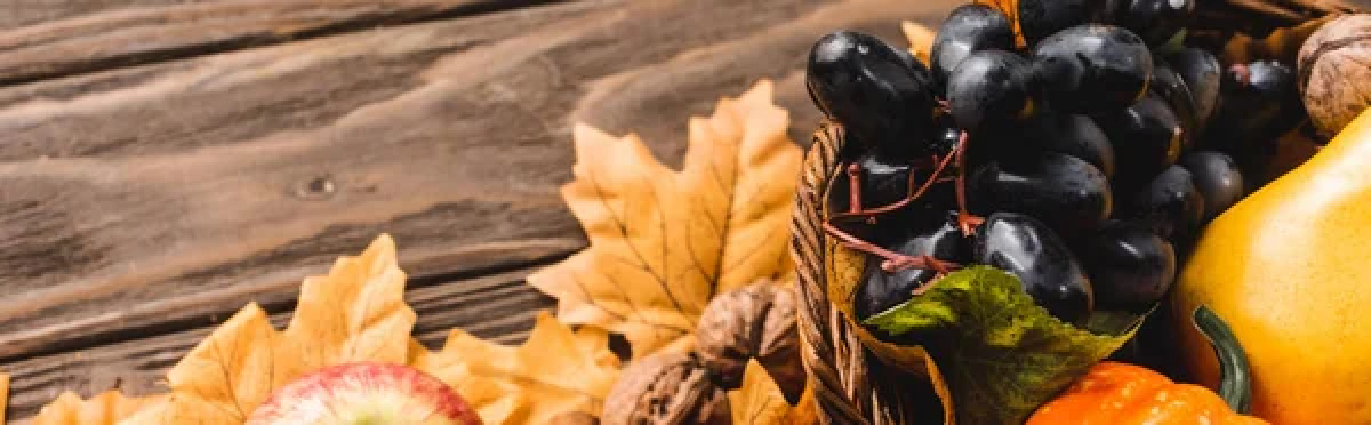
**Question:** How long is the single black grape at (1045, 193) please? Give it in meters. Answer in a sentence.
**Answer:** At full length, the single black grape at (1045, 193) measures close to 0.026 m.

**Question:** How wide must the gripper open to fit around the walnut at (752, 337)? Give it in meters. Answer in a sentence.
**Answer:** A gripper closing on the walnut at (752, 337) needs an opening of about 0.026 m.

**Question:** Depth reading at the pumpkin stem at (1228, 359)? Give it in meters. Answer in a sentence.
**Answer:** The picture puts the pumpkin stem at (1228, 359) at a depth of 0.434 m.

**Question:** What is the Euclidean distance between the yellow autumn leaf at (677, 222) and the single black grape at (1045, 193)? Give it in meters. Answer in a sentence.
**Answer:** The yellow autumn leaf at (677, 222) and the single black grape at (1045, 193) are 0.119 m apart.

